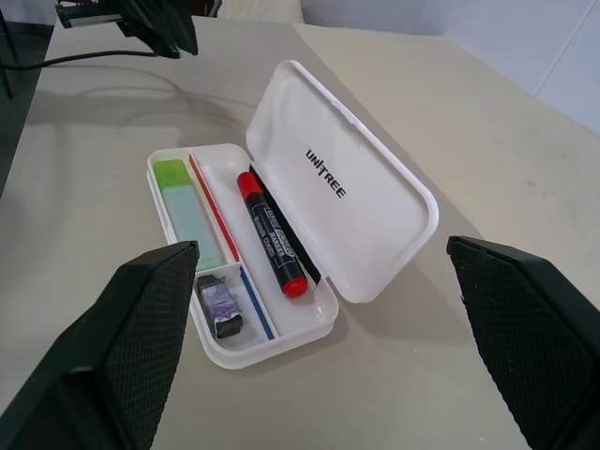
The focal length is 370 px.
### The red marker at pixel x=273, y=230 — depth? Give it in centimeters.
About 27.7 cm

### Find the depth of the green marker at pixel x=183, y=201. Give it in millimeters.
About 295 mm

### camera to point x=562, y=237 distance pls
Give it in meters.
About 0.385 m

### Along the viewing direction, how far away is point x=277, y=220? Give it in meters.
About 0.288 m

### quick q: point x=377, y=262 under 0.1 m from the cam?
No

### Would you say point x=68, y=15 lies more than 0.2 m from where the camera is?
Yes

